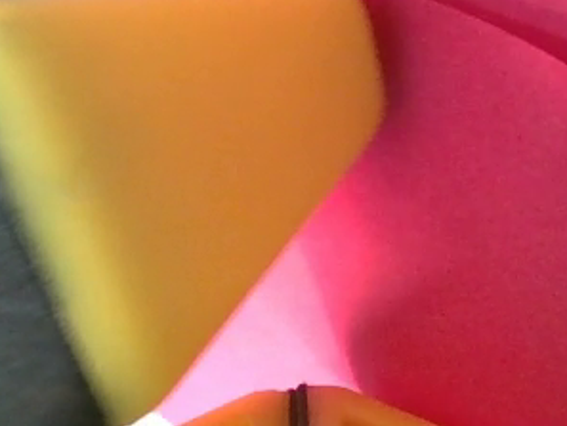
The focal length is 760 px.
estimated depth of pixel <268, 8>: 6.1 centimetres
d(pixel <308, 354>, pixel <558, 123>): 5.0 centimetres
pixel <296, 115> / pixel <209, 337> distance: 2.0 centimetres
